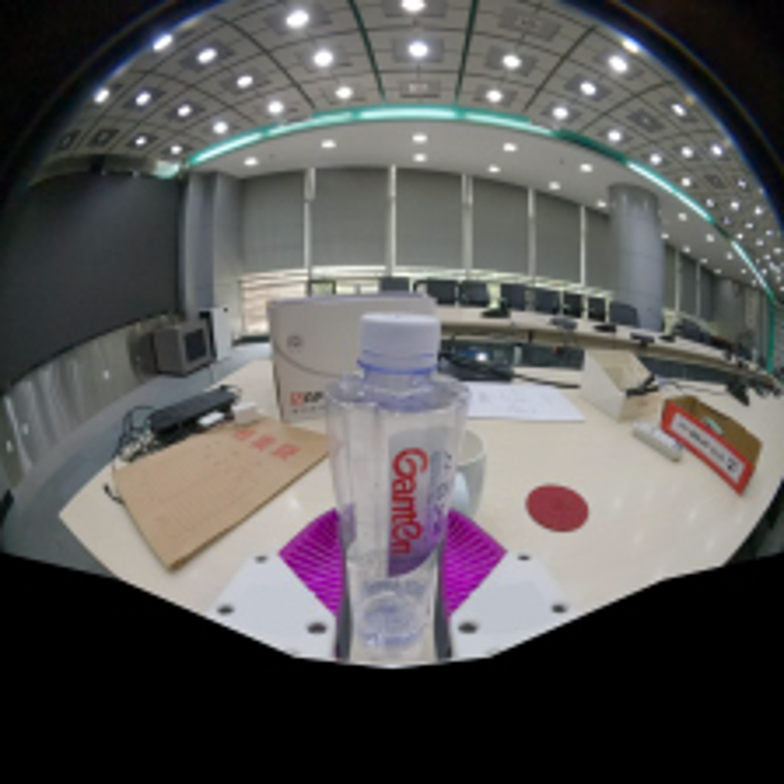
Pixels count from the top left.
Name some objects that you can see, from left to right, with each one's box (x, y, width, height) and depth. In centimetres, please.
1. brown paper envelope: [116, 420, 210, 147], 31.7 cm
2. white cardboard box: [270, 290, 168, 134], 51.7 cm
3. black computer monitor: [416, 280, 42, 24], 480.1 cm
4. white mug: [452, 430, 34, 88], 27.3 cm
5. black computer monitor: [458, 280, 32, 28], 497.5 cm
6. white paper sheet: [469, 382, 115, 38], 65.4 cm
7. black computer monitor: [500, 284, 28, 28], 493.4 cm
8. red round coaster: [525, 486, 63, 46], 32.8 cm
9. black computer monitor: [536, 287, 24, 28], 496.6 cm
10. black computer monitor: [564, 294, 17, 24], 520.1 cm
11. white open box: [581, 350, 81, 70], 57.6 cm
12. black computer monitor: [588, 298, 18, 24], 531.4 cm
13. black computer monitor: [609, 301, 31, 25], 286.4 cm

